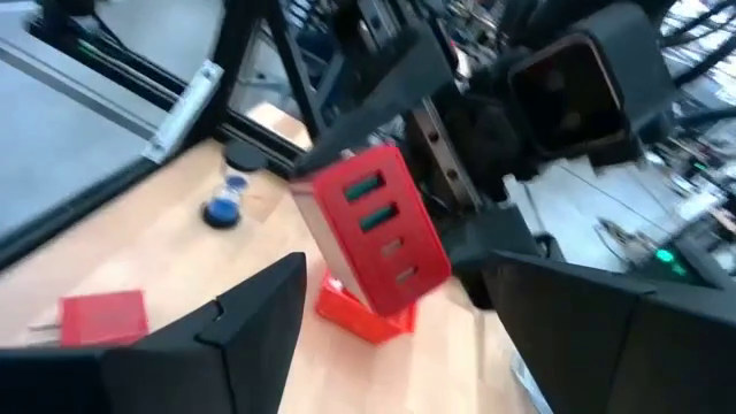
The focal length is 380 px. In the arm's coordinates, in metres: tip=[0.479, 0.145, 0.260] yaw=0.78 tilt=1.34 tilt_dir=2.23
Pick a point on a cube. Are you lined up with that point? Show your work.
Cube: at (380, 235)
Where the gripper would land if it went straight down: (403, 269)
Gap right in the picture ≈ -0.012 m
Gap up in the picture ≈ -0.001 m
Picture right, in the arm's axes = (cos(yaw), sin(yaw)) = (cos(0.78), sin(0.78)) = (0.711, 0.703)
Picture up, in the arm's axes = (-sin(yaw), cos(yaw)) = (-0.703, 0.711)
Move = gap right * picture right + gap up * picture up = -0.012 * (0.711, 0.703) + (-0.001) * (-0.703, 0.711) = (-0.008, -0.009) m
Target = tip + move = (0.479, 0.145) + (-0.008, -0.009) = (0.471, 0.136) m
Distance to move = sqrt((-0.008)^2 + (-0.009)^2) = 0.012 m
Lined up (within 0.02 m)? 0.012 < 0.02, so yes
